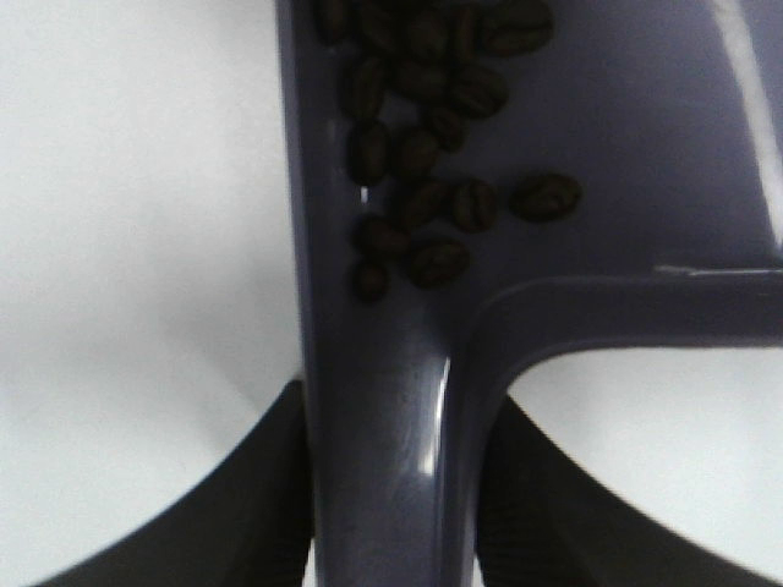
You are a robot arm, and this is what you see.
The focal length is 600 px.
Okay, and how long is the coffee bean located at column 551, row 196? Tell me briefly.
Best guess, 14 mm.
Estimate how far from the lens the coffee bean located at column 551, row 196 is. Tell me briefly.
120 mm or so.
